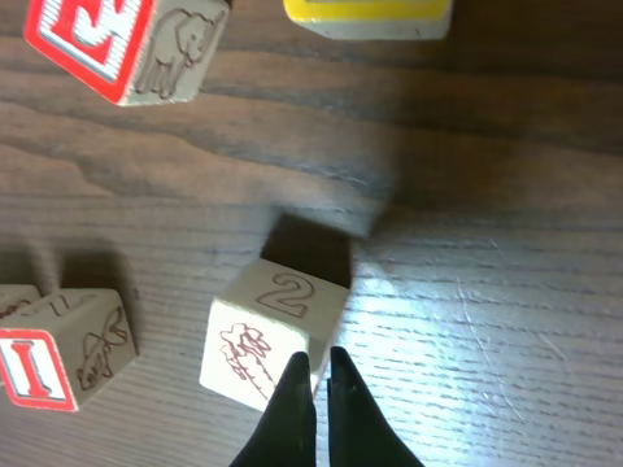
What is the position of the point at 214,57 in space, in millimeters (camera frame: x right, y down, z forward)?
(-27, -49, 116)

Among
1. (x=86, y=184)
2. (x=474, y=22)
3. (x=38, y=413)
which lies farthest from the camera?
(x=38, y=413)

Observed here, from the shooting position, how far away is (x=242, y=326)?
4.03 inches

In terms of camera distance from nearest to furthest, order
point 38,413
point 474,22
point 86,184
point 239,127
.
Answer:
1. point 474,22
2. point 239,127
3. point 86,184
4. point 38,413

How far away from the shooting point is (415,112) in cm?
10.5

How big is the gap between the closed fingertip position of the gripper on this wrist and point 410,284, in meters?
0.043

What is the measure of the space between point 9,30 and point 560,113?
0.533 ft

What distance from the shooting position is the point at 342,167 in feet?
0.378

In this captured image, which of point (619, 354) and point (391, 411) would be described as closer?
point (619, 354)

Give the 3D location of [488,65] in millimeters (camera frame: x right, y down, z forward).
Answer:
(41, -39, 98)

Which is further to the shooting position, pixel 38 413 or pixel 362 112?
pixel 38 413

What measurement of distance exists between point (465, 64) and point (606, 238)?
0.054 meters

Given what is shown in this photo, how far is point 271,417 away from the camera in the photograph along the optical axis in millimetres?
67

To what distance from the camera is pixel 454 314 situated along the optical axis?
0.388 feet

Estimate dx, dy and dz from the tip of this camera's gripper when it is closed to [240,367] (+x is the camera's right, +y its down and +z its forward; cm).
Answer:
(-1.7, -0.1, 1.1)

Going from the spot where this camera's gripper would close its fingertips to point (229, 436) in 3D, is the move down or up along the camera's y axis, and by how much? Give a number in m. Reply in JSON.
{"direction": "down", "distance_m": 0.042}

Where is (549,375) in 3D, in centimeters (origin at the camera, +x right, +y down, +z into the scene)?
(6.5, 3.9, 11.5)

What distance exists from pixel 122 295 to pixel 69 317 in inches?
0.81

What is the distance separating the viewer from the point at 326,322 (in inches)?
4.07

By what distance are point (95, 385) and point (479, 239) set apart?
0.130m

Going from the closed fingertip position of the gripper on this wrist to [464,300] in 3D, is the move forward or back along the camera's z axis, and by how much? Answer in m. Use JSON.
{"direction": "forward", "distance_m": 0.021}

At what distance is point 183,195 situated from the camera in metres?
0.132

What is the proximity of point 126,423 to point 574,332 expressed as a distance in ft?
0.549

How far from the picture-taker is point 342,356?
8.8cm

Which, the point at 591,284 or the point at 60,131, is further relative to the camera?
the point at 60,131

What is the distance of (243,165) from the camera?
12.3 cm
